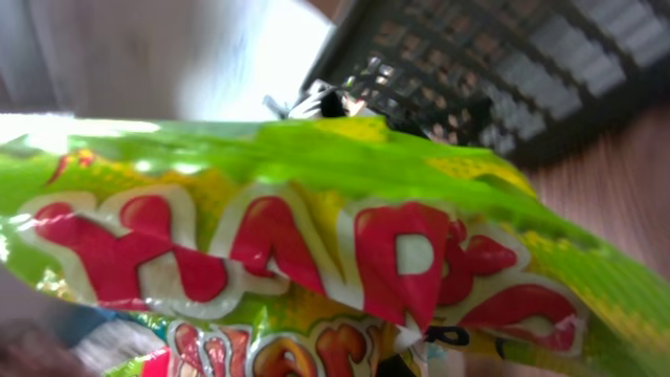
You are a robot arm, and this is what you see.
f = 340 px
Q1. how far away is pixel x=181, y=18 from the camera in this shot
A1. 8.9 feet.

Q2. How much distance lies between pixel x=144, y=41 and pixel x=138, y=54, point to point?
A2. 0.5 feet.

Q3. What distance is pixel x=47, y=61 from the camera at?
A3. 9.4 feet.

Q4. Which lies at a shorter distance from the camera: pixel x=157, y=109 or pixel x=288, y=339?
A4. Pixel x=288, y=339.

